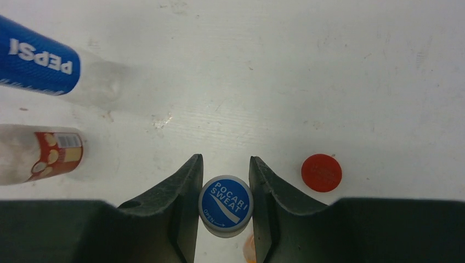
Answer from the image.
[request] I'm curious how wide the red cap at [322, 171] is. Use millimeters.
[reply] 40
[request] How far off is the red cap at [322, 171] from whoever took this picture, in millimeters?
[reply] 253
[request] Which sits further from the lens, the blue cap at [225, 199] or the capless blue-labelled bottle at [50, 68]?
[reply] capless blue-labelled bottle
